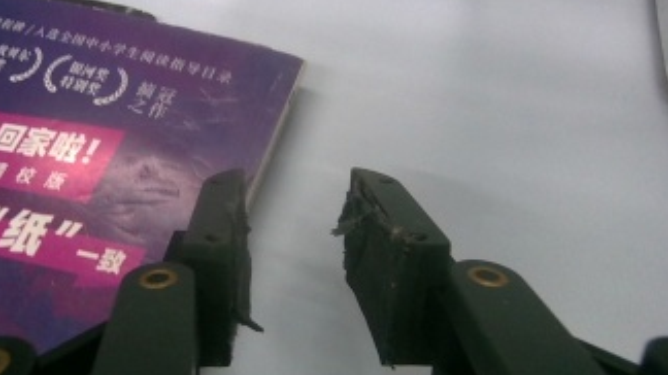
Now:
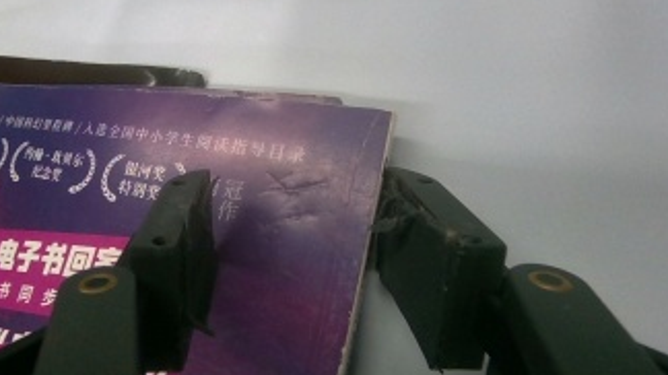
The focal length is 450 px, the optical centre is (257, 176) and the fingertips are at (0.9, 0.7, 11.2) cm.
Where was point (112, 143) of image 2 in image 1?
[61, 46]
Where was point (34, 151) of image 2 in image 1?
out of view
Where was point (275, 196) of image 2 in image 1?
[201, 104]
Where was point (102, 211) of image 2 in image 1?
[40, 98]
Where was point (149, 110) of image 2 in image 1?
[103, 25]
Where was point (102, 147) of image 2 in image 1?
[50, 47]
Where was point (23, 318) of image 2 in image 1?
out of view
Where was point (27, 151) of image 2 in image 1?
out of view
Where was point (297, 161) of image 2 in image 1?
[224, 82]
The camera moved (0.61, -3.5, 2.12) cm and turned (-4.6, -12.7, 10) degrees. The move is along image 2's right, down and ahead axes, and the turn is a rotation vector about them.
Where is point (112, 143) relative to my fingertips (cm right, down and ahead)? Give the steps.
Match in image 1: (61, 46)
Lens distortion: small
With the camera's turn undone = (61, 46) rotated by (4.6, 12.7, -10) degrees = (146, 43)
Shift in y = 43 - 143 = -100 px
Pixels from centre = 43 - 176 = -133 px
Depth = (focal length × move down - pixels from centre × move ahead) / shift = (450 × (-3.5) - (-133) × 2.12) / (-100) = (-1575 - (-281.96)) / (-100) = -1293.04 / (-100) = 12.9 cm
Right of the camera = (x - centre x) × depth / focal length = (112 - 257) × 12.9 / 450 = -4.2 cm
Down from the camera = (y - centre y) × depth / focal length = (143 - 176) × 12.9 / 450 = -0.9 cm
From the fingertips = (right, down, depth) - fingertips = (-4.2, -0.9, 12.9) - (0.9, 0.7, 11.2) = (-5.1, -1.6, 1.7) cm
If I closed now, would that point be between the fingertips? no
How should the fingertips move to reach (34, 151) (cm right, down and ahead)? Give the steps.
Match in image 1: out of view, so can't triangulate
Estimated depth ≈ 14.7 cm
Right of the camera = (x - centre x) × depth / focal length = (34 - 257) × 14.7 / 450 = -7.3 cm
Down from the camera = (y - centre y) × depth / focal length = (151 - 176) × 14.7 / 450 = -0.8 cm
From the fingertips = (right, down, depth) - fingertips = (-7.3, -0.8, 14.7) - (0.9, 0.7, 11.2) = (-8.2, -1.5, 3.5) cm
If I closed now, would that point be between the fingertips? no
